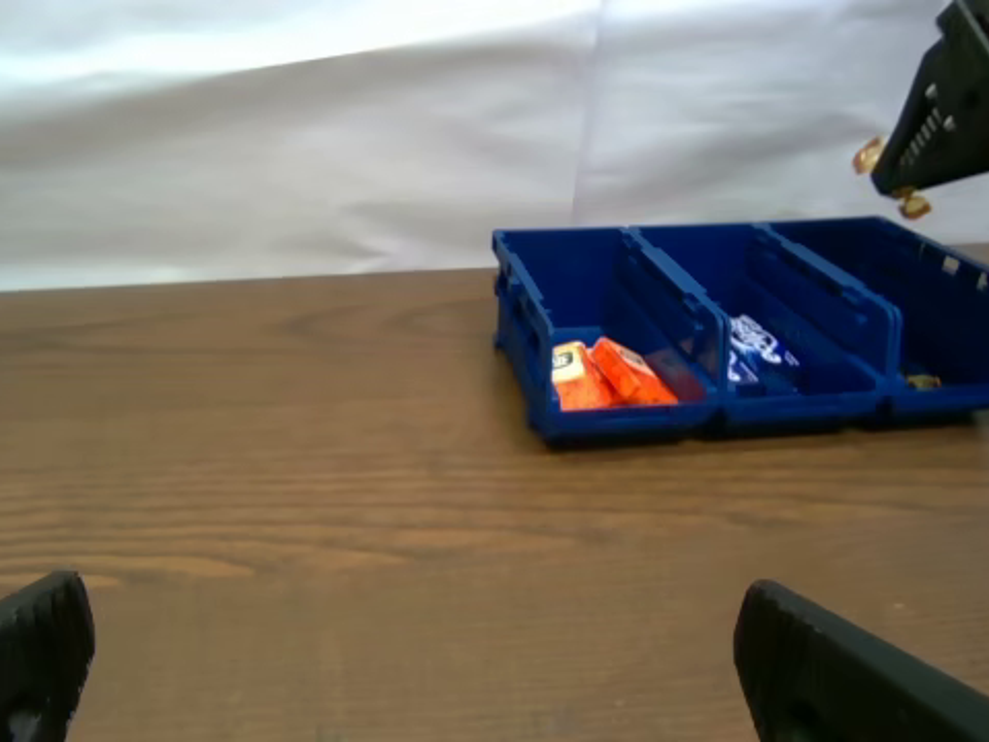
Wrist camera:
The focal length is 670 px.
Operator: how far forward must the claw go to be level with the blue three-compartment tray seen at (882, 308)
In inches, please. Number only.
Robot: 11.4
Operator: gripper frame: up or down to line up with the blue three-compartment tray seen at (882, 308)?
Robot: down
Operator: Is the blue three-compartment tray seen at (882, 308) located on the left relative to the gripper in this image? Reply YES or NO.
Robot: NO.
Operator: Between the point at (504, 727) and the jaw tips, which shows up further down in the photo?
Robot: The point at (504, 727).
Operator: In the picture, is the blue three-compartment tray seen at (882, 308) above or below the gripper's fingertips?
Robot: Above.
